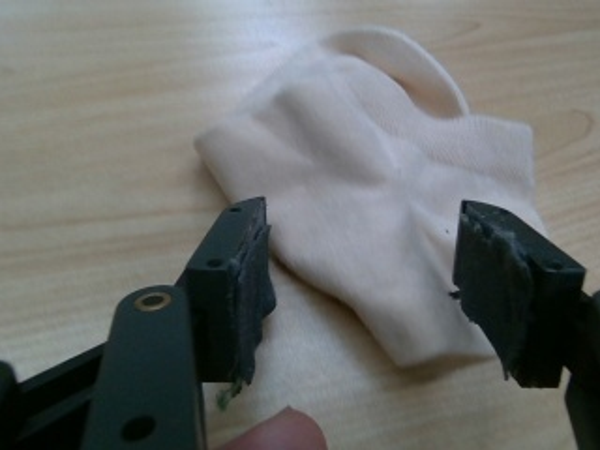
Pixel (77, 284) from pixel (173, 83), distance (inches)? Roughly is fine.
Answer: Around 3 inches, point to point.
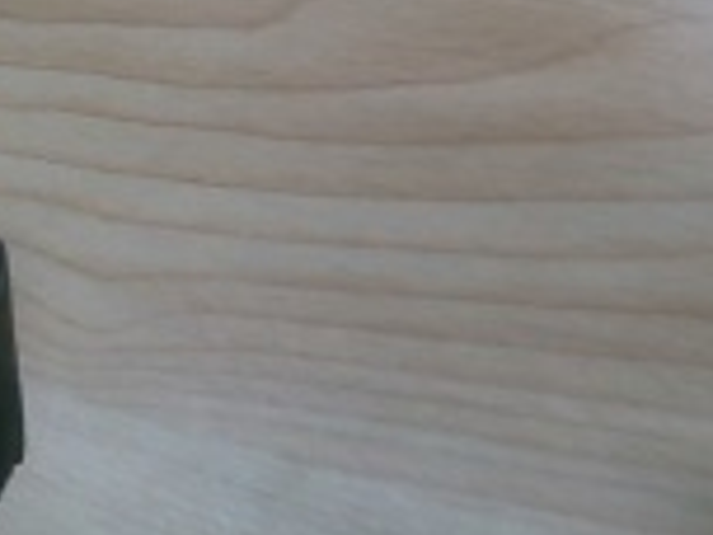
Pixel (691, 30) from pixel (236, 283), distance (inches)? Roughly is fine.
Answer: Around 3 inches, point to point.
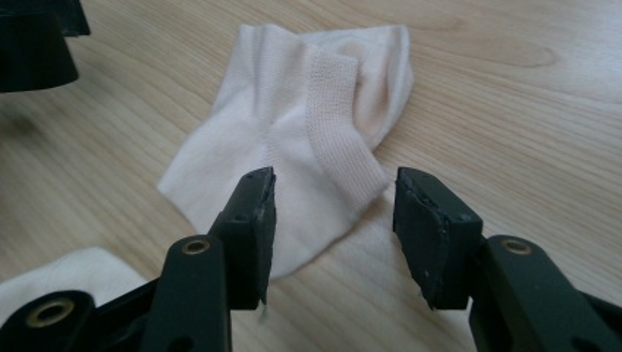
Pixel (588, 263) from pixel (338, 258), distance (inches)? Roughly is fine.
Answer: Around 3 inches, point to point.
